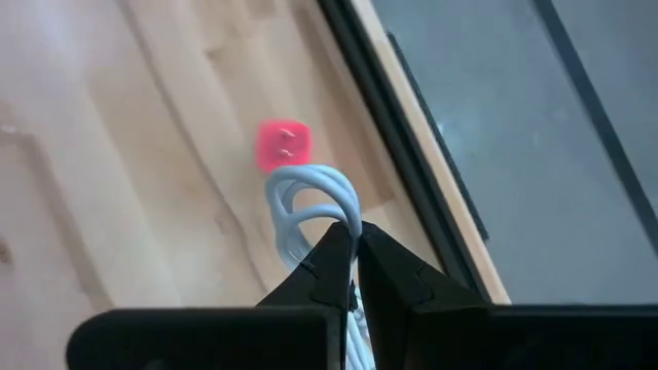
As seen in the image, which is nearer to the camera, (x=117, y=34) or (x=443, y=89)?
(x=117, y=34)

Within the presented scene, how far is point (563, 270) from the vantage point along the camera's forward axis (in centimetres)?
120.4

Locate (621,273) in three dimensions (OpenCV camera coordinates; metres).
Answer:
(1.093, 0.341, 1.235)

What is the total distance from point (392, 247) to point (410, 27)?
4.213 ft

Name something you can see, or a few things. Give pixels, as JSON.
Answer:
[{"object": "coiled white cable", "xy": [309, 200]}]

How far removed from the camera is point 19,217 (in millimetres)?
228

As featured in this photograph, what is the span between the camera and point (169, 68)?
0.25 m

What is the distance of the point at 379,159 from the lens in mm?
267

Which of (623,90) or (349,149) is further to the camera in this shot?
(623,90)

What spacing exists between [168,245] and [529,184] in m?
1.30

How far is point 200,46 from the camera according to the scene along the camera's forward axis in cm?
25.4

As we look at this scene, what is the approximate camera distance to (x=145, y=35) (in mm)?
248

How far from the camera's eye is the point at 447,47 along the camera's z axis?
1.21 meters

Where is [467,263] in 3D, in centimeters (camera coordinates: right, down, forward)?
(10.7, 6.2, 25.6)

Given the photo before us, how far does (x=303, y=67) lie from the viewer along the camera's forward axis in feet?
0.87

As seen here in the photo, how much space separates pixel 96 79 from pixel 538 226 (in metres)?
1.36

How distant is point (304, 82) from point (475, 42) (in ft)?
3.95

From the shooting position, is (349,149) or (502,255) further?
(502,255)
